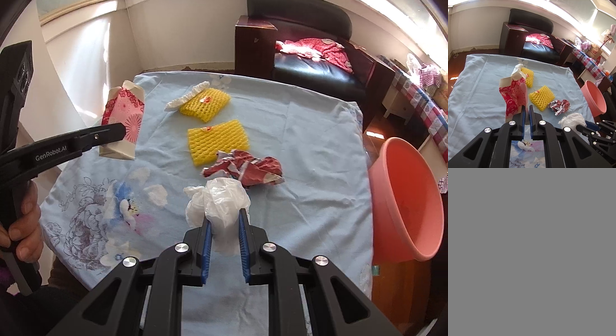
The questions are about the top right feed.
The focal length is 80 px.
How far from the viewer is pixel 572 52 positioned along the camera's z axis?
1.49 meters

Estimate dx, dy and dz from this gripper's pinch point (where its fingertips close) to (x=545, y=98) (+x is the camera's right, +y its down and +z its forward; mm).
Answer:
(49, 2, 108)

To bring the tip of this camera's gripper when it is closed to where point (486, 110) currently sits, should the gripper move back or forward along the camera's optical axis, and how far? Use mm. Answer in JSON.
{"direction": "forward", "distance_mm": 34}

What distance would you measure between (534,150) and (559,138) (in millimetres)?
125

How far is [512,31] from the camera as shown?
1.862 feet

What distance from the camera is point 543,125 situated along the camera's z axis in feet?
0.23

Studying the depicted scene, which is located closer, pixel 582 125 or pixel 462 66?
pixel 582 125

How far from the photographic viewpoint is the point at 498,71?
260 mm

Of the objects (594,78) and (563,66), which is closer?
(594,78)

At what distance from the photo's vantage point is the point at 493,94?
199 millimetres

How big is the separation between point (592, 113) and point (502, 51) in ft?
3.34

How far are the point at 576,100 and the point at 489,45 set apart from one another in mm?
1503

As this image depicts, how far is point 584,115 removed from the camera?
0.25 meters

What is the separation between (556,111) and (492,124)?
0.572 ft

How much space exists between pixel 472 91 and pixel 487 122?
98 millimetres

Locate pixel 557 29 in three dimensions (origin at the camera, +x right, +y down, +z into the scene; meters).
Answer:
(0.566, -1.179, 1.382)

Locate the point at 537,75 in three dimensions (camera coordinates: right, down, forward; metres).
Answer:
(0.024, -0.033, 0.316)

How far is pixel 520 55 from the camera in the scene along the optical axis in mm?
803

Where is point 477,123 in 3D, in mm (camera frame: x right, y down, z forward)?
(-121, 89, 132)

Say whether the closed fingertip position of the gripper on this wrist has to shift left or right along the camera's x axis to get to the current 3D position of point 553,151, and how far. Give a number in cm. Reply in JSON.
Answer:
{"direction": "right", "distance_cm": 2.4}

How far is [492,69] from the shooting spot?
256 millimetres

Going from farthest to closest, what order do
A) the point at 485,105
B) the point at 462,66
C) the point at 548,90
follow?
the point at 462,66
the point at 548,90
the point at 485,105

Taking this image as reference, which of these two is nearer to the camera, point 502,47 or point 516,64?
point 516,64

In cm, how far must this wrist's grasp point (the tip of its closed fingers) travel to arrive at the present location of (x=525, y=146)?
9.8

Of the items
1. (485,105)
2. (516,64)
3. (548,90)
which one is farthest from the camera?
(516,64)

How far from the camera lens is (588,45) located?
1306 mm

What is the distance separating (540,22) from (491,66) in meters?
1.25
